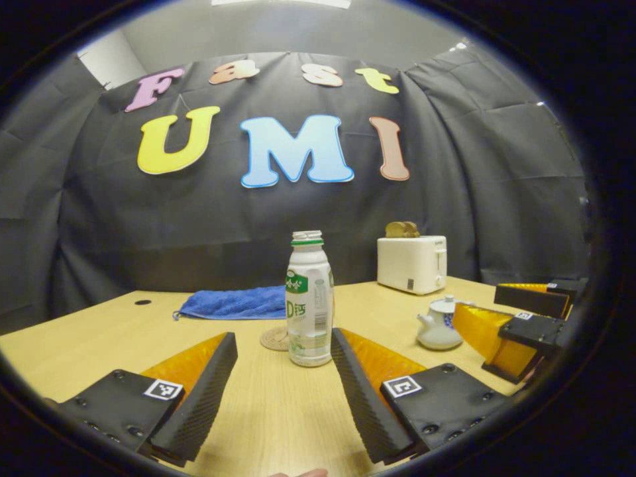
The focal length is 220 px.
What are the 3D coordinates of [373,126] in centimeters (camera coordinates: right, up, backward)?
(25.0, 51.4, -74.9)

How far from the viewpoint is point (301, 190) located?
671 mm

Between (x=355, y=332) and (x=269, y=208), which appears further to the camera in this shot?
(x=269, y=208)

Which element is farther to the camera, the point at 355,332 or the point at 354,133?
the point at 354,133

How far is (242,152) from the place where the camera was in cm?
63.0

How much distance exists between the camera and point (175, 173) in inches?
22.95

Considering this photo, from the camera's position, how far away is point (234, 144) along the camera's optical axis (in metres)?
0.624

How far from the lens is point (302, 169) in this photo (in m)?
0.670

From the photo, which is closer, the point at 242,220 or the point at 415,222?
the point at 242,220

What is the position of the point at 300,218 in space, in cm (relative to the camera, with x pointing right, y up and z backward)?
(-5.5, 7.3, -67.5)

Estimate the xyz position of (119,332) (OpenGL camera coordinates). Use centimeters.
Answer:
(-40.7, -23.2, -25.8)

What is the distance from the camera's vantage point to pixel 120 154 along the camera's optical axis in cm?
51.8

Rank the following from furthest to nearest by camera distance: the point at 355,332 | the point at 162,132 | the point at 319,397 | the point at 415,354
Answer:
the point at 162,132 > the point at 355,332 > the point at 415,354 > the point at 319,397

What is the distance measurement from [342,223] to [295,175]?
0.762 ft

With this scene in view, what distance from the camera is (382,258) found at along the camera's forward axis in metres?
0.691

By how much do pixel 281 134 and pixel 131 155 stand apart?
60.5 cm

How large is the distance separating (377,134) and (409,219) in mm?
400

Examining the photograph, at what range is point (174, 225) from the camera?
1.948 feet

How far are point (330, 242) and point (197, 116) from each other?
73.3 centimetres

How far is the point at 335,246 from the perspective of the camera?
2.325 ft

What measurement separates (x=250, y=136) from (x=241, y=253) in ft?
1.501

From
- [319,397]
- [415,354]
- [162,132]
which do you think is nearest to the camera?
[319,397]

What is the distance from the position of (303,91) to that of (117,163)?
0.840 metres
